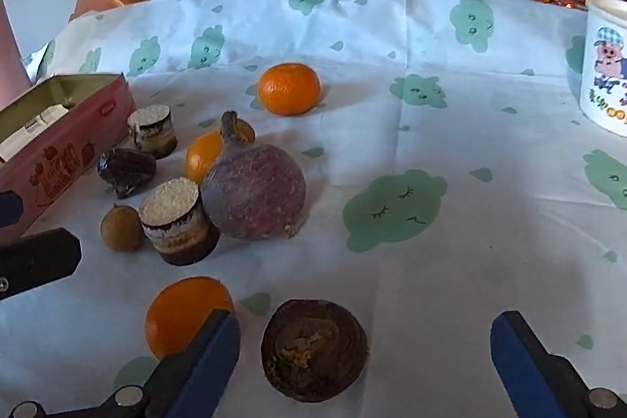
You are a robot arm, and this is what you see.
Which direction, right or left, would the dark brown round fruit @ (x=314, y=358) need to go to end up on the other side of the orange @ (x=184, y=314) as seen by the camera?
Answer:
Left.
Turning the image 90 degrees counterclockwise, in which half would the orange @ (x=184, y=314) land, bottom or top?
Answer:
Bottom.
